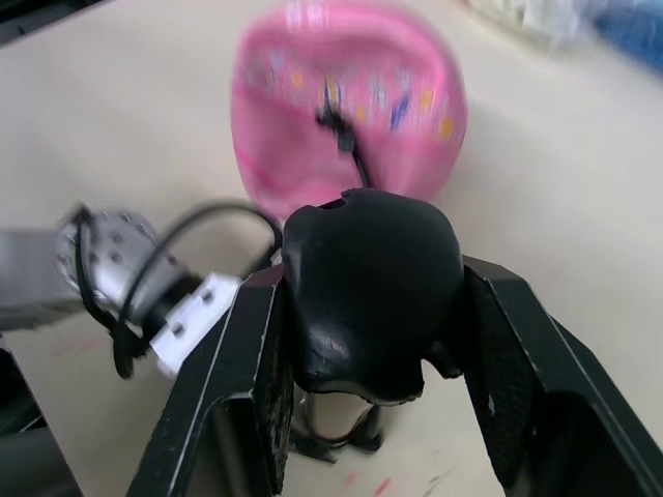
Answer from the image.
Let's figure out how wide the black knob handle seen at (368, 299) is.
approximately 0.032 m
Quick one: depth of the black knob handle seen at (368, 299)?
approximately 0.074 m
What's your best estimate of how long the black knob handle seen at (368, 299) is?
approximately 0.046 m
